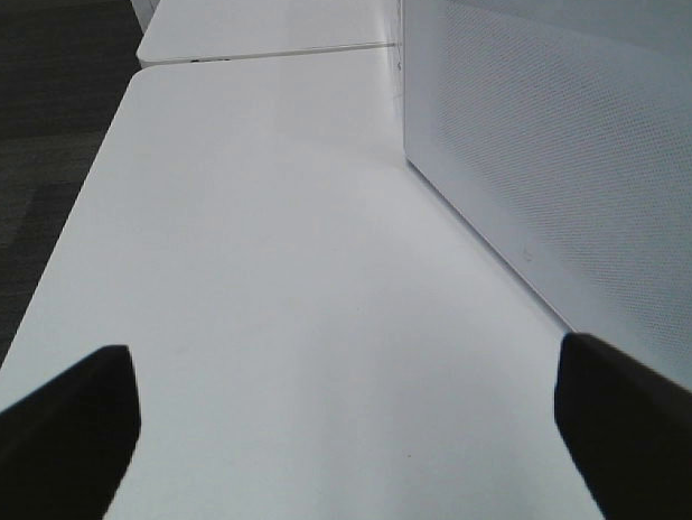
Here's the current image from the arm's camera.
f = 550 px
Query: how far away is the perforated white wall at (550, 139) from the camera in this shot
[A] 33.5 cm
[B] 15.7 cm
Result: [A] 33.5 cm
Query: What's the depth of the point at (413, 370) in this frame?
[A] 19.8 cm
[B] 81.1 cm
[C] 40.1 cm
[D] 9.8 cm
Result: [C] 40.1 cm
Query: Give the depth of the point at (18, 152) relative to the camera.
[A] 295.2 cm
[B] 487.9 cm
[C] 178.7 cm
Result: [C] 178.7 cm
Query: Which one is deeper in the image, the point at (497, 213) or the point at (383, 509)?
[A] the point at (383, 509)
[B] the point at (497, 213)
Result: [B] the point at (497, 213)
